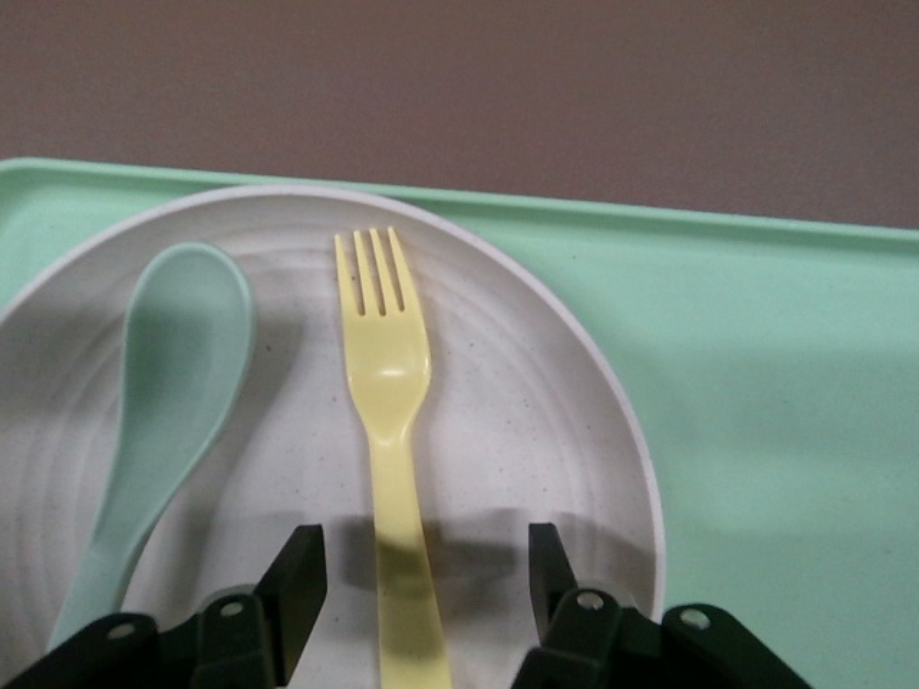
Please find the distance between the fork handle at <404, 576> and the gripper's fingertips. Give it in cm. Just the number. 1.1
